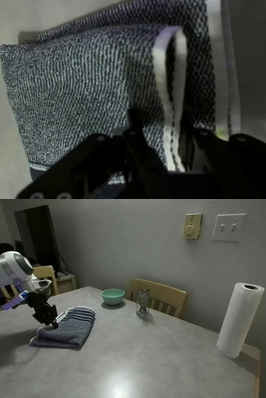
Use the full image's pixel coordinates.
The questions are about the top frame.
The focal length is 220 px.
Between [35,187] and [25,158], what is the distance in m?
0.258

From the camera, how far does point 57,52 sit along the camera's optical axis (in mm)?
166

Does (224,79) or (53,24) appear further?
(53,24)

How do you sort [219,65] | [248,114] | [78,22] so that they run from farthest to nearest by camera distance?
1. [78,22]
2. [248,114]
3. [219,65]

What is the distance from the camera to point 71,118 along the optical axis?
0.606ft

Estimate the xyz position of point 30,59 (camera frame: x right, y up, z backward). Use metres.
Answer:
(-0.089, 0.035, -0.184)

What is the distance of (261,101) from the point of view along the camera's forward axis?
0.529 feet

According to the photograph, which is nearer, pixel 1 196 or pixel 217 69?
pixel 217 69

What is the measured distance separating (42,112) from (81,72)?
6.9cm

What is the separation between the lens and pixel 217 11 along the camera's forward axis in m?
0.129

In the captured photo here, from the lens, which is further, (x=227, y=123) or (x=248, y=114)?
(x=248, y=114)

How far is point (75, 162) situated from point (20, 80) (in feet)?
0.449

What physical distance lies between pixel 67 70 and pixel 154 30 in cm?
7.4

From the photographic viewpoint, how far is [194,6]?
0.132 m

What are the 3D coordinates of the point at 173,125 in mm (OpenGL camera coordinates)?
(27, -17, -148)

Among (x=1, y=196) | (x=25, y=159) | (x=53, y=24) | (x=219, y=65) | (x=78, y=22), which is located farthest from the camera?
(x=1, y=196)

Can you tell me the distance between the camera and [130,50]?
13.6cm

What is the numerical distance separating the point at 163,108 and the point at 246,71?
6.7cm

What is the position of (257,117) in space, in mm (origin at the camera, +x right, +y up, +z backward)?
(90, -13, -165)

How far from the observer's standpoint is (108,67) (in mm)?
148

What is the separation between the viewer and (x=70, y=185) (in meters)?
0.085

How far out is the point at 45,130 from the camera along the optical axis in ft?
0.678

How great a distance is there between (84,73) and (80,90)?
0.056 ft
